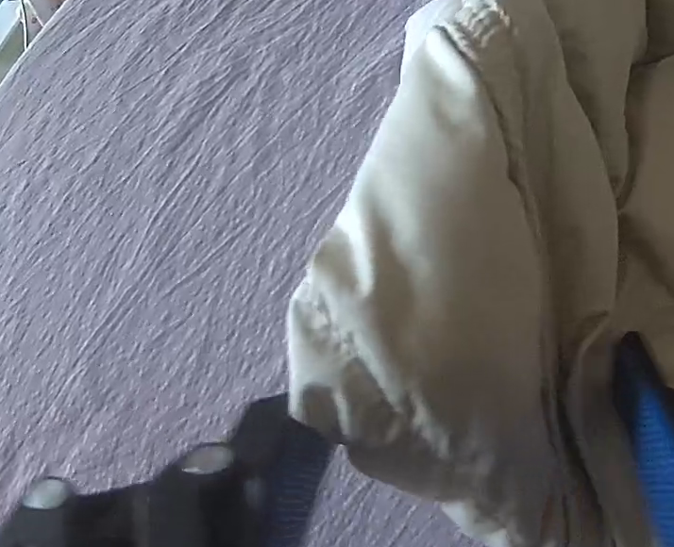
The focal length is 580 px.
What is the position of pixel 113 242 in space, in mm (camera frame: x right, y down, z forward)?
(-91, -10, 223)

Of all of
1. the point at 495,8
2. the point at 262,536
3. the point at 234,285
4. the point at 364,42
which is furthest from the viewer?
the point at 364,42

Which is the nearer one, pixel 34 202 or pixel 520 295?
pixel 520 295

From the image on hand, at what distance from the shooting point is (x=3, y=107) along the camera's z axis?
26.0cm

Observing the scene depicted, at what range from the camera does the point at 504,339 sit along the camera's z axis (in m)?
0.091

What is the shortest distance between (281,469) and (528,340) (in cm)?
4.5

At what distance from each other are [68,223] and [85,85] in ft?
0.235

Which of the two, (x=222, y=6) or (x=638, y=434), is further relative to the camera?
(x=222, y=6)

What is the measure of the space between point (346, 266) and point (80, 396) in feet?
0.525

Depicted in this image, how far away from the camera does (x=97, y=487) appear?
19.3 centimetres

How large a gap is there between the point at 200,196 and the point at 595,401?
0.166 meters

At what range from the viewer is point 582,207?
113 mm

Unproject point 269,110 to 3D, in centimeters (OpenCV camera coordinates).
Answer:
(-2.9, -6.5, 23.2)

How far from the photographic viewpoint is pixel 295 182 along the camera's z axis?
8.64 inches

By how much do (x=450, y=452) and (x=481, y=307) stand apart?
2.4 centimetres

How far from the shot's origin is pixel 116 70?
0.833 feet

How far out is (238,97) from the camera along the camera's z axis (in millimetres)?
237

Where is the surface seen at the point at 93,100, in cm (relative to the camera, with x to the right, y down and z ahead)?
(-11.9, -7.6, 25.0)

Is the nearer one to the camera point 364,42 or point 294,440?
point 294,440

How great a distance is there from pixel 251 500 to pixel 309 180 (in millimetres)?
156

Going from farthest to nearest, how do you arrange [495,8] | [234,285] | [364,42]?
[364,42]
[234,285]
[495,8]

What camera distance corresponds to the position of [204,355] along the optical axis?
203 mm

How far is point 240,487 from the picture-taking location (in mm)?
79
